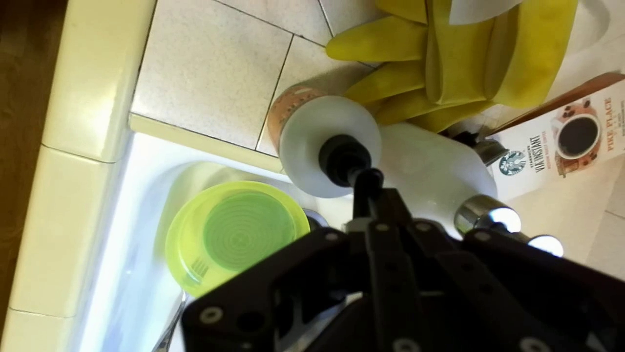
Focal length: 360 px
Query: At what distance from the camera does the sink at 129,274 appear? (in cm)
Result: 40.4 centimetres
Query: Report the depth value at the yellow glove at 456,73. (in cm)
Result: 30.3 centimetres
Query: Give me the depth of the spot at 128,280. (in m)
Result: 0.403 metres
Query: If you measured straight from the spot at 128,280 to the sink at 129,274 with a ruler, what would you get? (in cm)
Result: 0.7 centimetres
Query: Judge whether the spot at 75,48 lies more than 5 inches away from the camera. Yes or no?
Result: yes
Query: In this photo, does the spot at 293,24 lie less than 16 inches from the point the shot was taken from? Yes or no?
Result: yes
